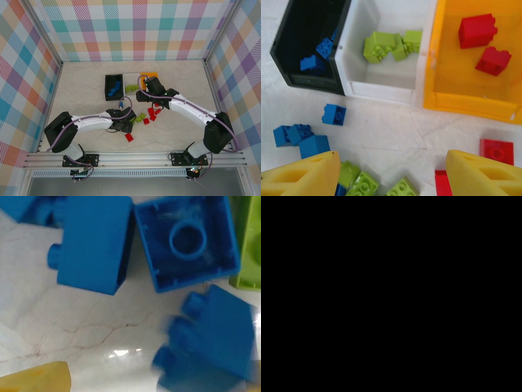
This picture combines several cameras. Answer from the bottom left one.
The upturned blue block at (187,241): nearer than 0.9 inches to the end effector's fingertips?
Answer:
no
